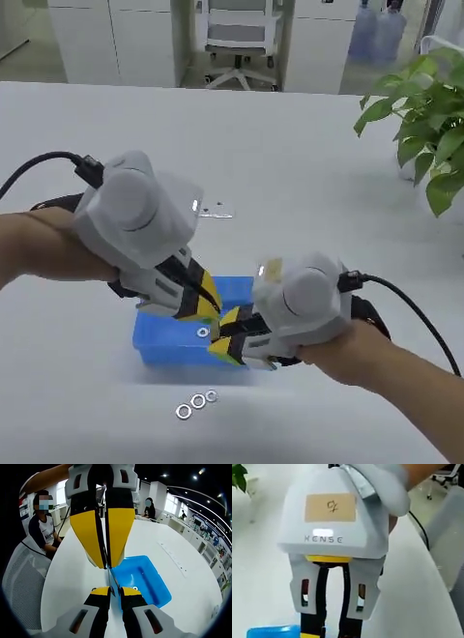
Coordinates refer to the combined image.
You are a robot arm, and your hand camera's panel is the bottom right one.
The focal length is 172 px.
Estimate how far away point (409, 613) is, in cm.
27.9
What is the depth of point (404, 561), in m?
0.35
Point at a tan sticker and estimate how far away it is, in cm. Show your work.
Position in the image: (329, 509)
Endpoints: (305, 508), (355, 506)
Span in pixels = √((355 - 305)² + (508 - 506)²) = 50 px
True span ≈ 2.5 cm
Distance from the camera = focal length · true span / span in pixels = 172 · 2.5 / 50 = 8.6 cm
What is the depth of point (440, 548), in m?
0.35
